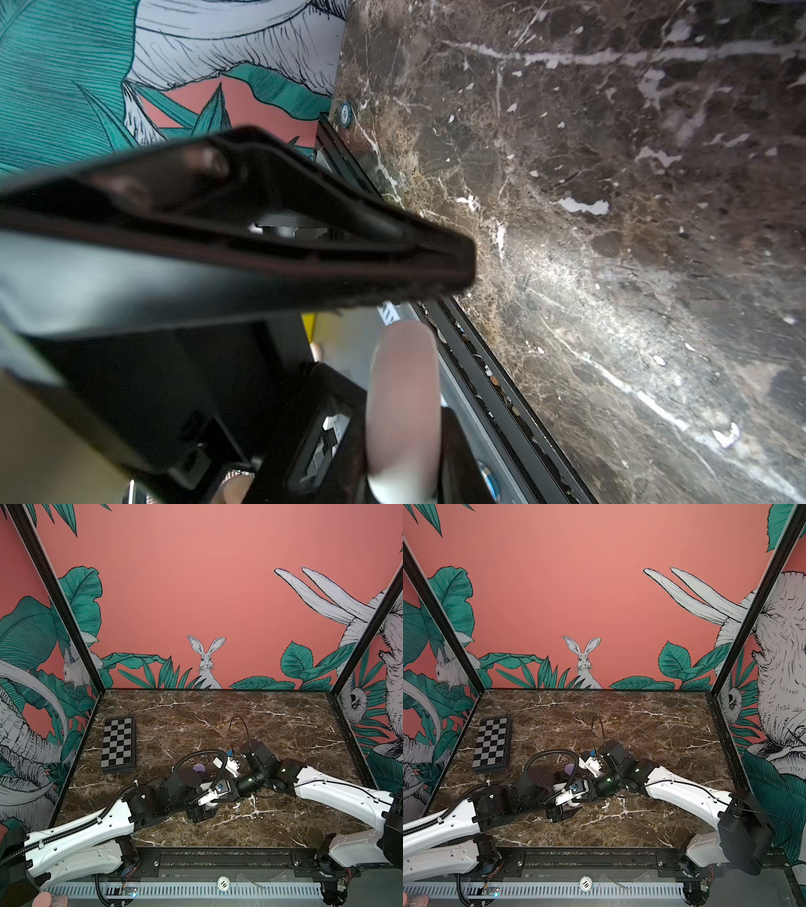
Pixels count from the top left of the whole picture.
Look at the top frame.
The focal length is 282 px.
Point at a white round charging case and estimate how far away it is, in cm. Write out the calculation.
Location: (402, 392)
Edges: (365, 411), (441, 411)
Apparent span = 441 - 365 = 76 px
Physical span: about 2.0 cm
Distance from the camera = focal length * physical span / apparent span = 282 * 2.0 / 76 = 7.4 cm
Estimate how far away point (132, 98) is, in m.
0.436
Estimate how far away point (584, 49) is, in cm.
18.3
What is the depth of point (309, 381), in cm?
12.9
